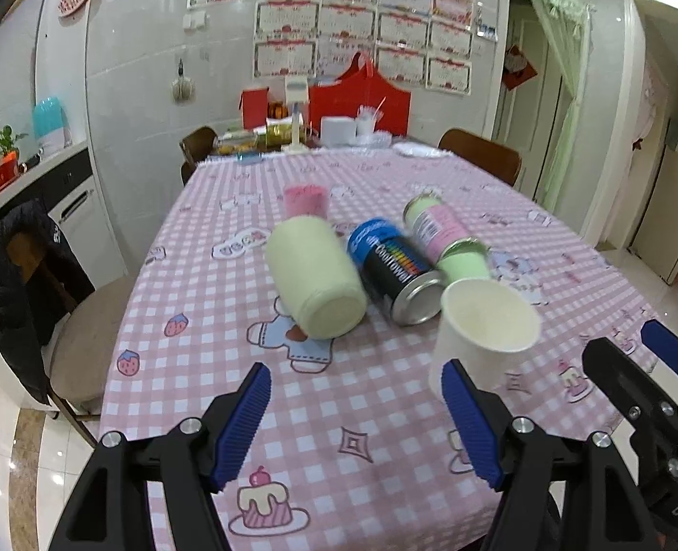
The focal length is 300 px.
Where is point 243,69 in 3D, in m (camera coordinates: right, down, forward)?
(-0.418, -0.883, 0.997)

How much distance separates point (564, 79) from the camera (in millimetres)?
1255

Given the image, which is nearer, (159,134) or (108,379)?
(108,379)

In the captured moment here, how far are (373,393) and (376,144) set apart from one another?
84.3 cm

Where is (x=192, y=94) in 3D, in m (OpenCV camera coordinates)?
(-0.642, -0.788, 0.991)

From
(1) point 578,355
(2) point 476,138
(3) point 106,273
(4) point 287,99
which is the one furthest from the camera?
(3) point 106,273

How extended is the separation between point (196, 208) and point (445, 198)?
1.600 feet

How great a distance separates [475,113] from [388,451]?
68.39 inches

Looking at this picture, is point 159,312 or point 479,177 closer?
point 159,312

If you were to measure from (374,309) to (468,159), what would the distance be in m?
0.957

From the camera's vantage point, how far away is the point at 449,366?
0.349ft

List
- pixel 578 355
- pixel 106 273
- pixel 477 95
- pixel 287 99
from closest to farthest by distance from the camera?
pixel 578 355
pixel 287 99
pixel 106 273
pixel 477 95

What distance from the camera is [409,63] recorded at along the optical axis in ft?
3.730

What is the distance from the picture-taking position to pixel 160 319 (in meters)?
0.274

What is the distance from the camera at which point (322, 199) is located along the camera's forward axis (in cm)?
37.8

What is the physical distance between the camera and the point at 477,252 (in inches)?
11.46

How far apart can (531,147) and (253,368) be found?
2.610m

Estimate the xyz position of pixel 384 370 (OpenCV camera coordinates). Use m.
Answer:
(0.038, 0.081, 0.241)

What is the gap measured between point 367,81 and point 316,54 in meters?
0.303

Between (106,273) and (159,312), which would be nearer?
(159,312)

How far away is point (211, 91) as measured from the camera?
1012 mm

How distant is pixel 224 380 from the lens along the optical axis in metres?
0.224

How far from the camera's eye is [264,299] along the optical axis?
1.013 ft
